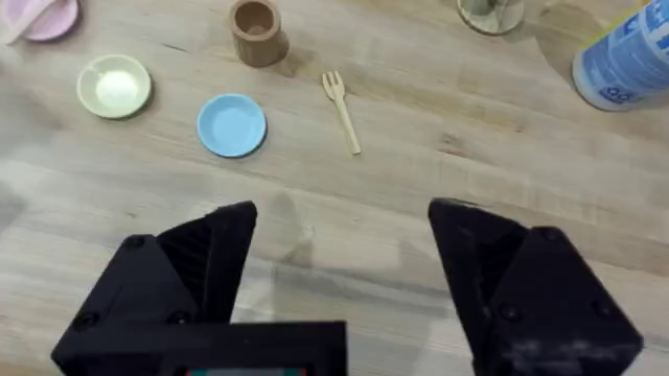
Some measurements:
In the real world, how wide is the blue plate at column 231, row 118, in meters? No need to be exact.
0.08 m
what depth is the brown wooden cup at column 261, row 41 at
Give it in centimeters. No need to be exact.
43 cm
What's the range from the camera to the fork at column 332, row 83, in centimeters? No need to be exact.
49 cm
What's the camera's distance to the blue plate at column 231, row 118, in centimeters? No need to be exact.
46 cm
